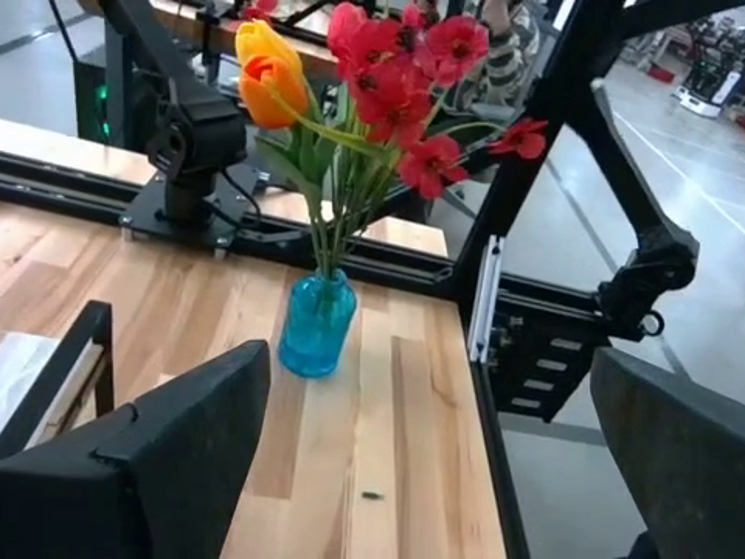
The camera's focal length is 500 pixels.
> Would the blue vase go between two walls 26 mm apart? Reply YES or NO.
NO.
